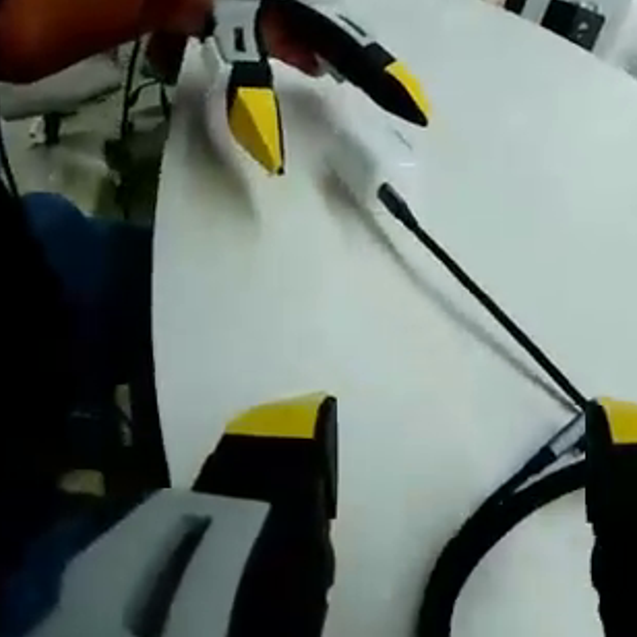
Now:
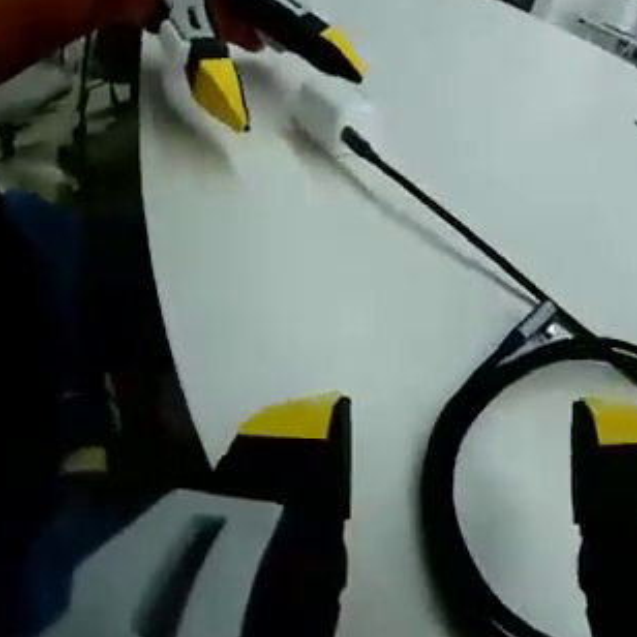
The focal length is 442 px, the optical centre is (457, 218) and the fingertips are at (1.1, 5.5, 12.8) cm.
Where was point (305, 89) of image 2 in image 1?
[345, 136]
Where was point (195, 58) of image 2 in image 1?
[234, 85]
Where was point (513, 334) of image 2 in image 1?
[544, 451]
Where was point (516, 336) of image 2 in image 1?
[546, 453]
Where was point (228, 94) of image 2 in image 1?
[263, 130]
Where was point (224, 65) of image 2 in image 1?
[264, 96]
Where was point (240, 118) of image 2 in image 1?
[274, 159]
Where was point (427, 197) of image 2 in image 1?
[461, 273]
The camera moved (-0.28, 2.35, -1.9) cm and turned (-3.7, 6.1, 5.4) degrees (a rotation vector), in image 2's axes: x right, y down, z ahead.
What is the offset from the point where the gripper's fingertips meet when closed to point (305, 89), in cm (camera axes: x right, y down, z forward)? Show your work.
Match in image 1: (345, 136)
Lens distortion: too large to triangulate
Estimated depth ≈ 26.4 cm
Right of the camera ≈ -9.8 cm
Down from the camera ≈ -8.3 cm
From the fingertips = (right, down, depth) - fingertips = (-9.8, -8.3, 26.4) - (1.1, 5.5, 12.8) = (-10.9, -13.8, 13.6) cm
Between the fingers? no
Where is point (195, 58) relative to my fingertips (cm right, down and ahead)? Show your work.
Match in image 1: (234, 85)
Lens distortion: too large to triangulate
Estimated depth ≈ 21.4 cm
Right of the camera ≈ -15.4 cm
Down from the camera ≈ -9.4 cm
From the fingertips = (right, down, depth) - fingertips = (-15.4, -9.4, 21.4) - (1.1, 5.5, 12.8) = (-16.5, -14.9, 8.6) cm
Between the fingers? no
